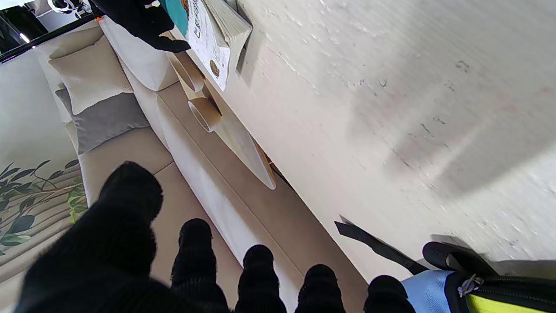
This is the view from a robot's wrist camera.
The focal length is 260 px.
Q: farther from camera: point (48, 163) or point (484, 252)? Answer in JSON.
A: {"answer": "point (48, 163)"}
Q: Estimate the distance from the camera to point (98, 102). (in centimeters) Answer in JSON.
A: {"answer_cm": 71.7}
Q: i need the depth for point (397, 6)
(in centimeters) Answer in JSON.
A: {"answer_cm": 13.2}
Q: Which has more distance from the camera: point (331, 84) or point (72, 37)? Answer in JSON.
A: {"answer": "point (72, 37)"}
Q: What's the 3D distance point (48, 163) to point (72, 37)? (in centimeters) Answer in JSON.
A: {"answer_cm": 42.5}
Q: What is the distance between point (397, 6) and point (331, 84), measured point to point? (in centimeters) Answer in JSON.
A: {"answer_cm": 9.1}
